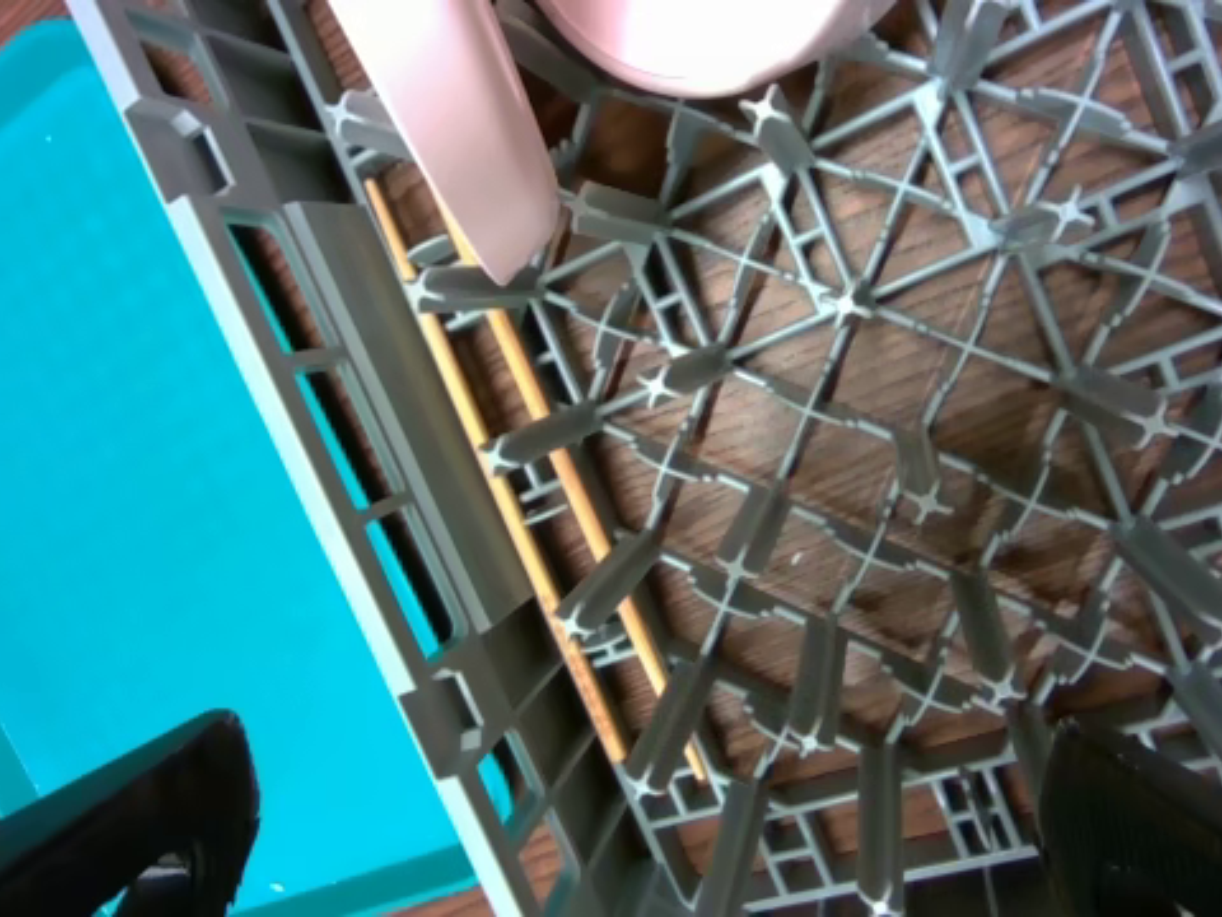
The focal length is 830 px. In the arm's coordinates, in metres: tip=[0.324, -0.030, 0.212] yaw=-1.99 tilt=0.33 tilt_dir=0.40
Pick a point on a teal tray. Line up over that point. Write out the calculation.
Teal tray: at (77, 531)
Where the gripper would land: (792, 437)
Gap right in the image ≈ -0.346 m
Gap up in the image ≈ -0.066 m
Image right, in the arm's axes = (cos(yaw), sin(yaw)) = (cos(-1.99), sin(-1.99)) = (-0.407, -0.913)
Image up, in the arm's axes = (-sin(yaw), cos(yaw)) = (0.913, -0.407)
Move = gap right · image right + gap up · image up = -0.346 · (-0.407, -0.913) + (-0.066) · (0.913, -0.407) = (0.081, 0.343) m
New position = tip + move = (0.324, -0.030) + (0.081, 0.343) = (0.405, 0.313) m
Length of the move = √(0.081² + 0.343²) = 0.352 m
Lined up before moving (within 0.02 m)? 0.352 ≥ 0.02, so no
